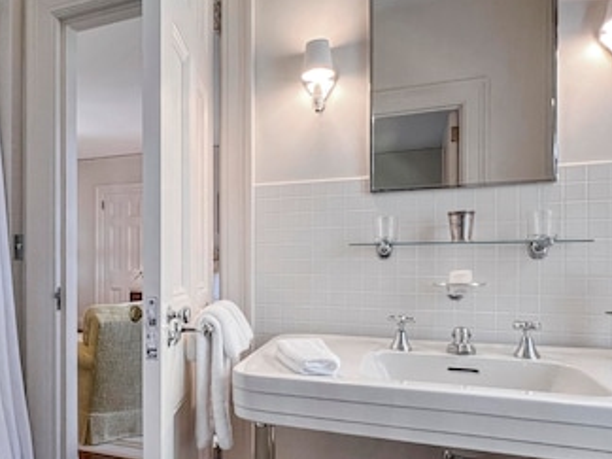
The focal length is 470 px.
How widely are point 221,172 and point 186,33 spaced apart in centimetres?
53

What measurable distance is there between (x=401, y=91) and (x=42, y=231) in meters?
1.48

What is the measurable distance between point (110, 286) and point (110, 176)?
1.40 meters

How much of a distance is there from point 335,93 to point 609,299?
39.1 inches

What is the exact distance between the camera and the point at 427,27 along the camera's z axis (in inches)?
66.7

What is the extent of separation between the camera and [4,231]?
1694 millimetres

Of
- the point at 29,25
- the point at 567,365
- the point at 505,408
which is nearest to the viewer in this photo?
the point at 505,408

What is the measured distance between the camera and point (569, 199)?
1.58m

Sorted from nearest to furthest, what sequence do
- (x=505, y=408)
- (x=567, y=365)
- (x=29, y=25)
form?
(x=505, y=408)
(x=567, y=365)
(x=29, y=25)

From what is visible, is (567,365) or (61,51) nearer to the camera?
(567,365)

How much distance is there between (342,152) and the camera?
66.9 inches

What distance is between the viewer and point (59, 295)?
186 cm

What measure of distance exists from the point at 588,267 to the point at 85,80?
3.43 meters

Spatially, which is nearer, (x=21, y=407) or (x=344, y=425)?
(x=344, y=425)

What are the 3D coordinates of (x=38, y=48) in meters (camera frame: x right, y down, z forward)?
(-1.17, -0.79, 1.93)

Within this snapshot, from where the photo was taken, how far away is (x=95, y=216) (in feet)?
18.6

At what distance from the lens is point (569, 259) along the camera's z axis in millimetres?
1560

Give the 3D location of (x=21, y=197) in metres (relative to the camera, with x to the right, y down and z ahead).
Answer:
(-1.25, -0.15, 1.88)

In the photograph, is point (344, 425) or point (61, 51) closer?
point (344, 425)

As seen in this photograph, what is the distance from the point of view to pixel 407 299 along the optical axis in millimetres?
1612

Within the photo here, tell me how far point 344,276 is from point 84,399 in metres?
1.74

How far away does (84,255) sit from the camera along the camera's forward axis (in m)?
5.58

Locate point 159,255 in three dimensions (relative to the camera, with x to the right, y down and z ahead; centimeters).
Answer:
(-31, 6, 95)
